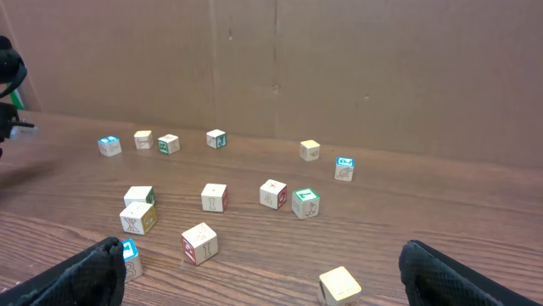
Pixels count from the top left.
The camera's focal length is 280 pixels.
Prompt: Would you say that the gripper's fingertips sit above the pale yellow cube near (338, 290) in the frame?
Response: yes

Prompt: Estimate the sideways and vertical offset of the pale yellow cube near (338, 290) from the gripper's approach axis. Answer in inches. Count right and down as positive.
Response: +2.5, +5.9

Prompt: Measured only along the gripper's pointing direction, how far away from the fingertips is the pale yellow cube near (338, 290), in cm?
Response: 10.5

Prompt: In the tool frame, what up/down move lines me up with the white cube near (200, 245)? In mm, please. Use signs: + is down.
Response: +151

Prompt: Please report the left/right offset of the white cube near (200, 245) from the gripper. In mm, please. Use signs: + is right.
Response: -78

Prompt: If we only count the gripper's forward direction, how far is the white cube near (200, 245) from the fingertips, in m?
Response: 0.164

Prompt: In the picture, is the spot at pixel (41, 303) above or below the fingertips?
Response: below

